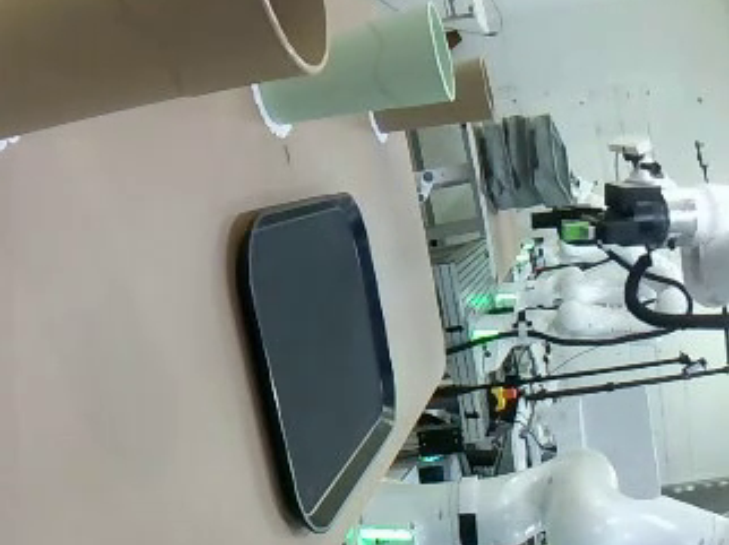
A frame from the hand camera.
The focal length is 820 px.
(1) Let me know the depth of the spot at pixel 213,534. Give it in mm. A rough figure will do.
Solution: about 494 millimeters
(2) Is the spot at pixel 469,295 at less than 1300 millimeters from the camera?
Solution: no
(3) Of the two, the spot at pixel 26,541 and the spot at pixel 229,157, which is closest to the camera?
Solution: the spot at pixel 26,541
